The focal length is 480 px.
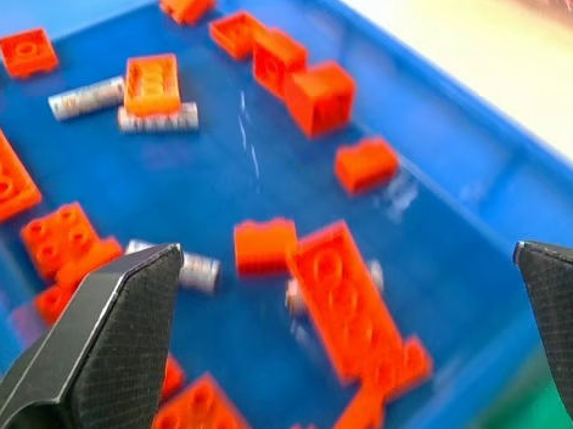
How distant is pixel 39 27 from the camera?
0.314 metres

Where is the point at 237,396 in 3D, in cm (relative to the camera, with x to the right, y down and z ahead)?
(-1.9, 7.2, 18.7)

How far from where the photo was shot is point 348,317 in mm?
194

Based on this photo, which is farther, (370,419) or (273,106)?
(273,106)

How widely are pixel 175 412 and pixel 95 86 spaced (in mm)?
201

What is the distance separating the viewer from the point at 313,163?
26.5 centimetres

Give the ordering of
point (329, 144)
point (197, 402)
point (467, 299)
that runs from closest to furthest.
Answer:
point (197, 402) → point (467, 299) → point (329, 144)

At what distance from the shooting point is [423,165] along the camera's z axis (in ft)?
0.843

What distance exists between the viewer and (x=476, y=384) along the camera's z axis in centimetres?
14.5

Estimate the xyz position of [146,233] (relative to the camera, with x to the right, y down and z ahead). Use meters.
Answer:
(-0.068, 0.010, 0.233)

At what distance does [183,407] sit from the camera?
17.1 centimetres

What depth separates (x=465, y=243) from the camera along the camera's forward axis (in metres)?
0.236

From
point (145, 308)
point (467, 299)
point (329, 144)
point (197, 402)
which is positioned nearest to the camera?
point (145, 308)

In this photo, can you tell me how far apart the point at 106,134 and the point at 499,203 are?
8.39 inches

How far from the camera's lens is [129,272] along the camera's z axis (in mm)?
77

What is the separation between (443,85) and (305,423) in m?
0.161

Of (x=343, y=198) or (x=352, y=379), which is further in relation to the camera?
(x=343, y=198)

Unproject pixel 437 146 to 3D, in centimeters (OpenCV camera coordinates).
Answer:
(7.7, -3.4, 24.6)

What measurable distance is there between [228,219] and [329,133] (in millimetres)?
82

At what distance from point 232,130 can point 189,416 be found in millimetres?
163

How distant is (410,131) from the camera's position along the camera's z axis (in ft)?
0.832

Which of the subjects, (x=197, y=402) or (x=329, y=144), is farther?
(x=329, y=144)
